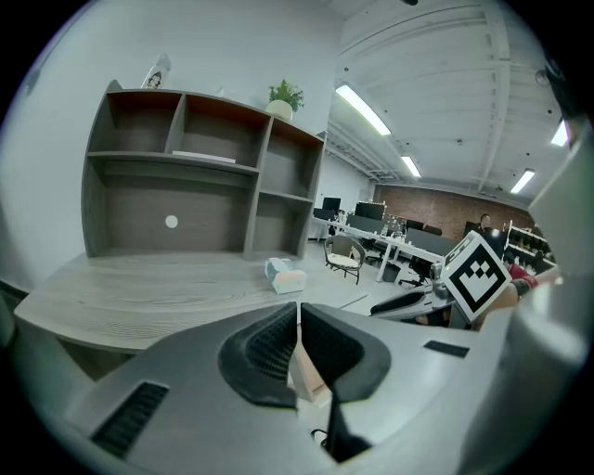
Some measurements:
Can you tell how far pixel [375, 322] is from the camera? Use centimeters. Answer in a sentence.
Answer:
Relative to the camera, pixel [375, 322] sits at a depth of 6.9 centimeters.
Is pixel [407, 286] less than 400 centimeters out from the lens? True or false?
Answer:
True.
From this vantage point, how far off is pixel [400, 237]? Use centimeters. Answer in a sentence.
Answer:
Along the camera's viewing axis, pixel [400, 237] is 206.5 centimeters out.
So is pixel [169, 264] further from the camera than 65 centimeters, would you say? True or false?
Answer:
False.
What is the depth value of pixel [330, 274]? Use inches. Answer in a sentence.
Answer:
Pixel [330, 274] has a depth from the camera of 21.3 inches.
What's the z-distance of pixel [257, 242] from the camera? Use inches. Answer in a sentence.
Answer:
Along the camera's viewing axis, pixel [257, 242] is 25.2 inches out.
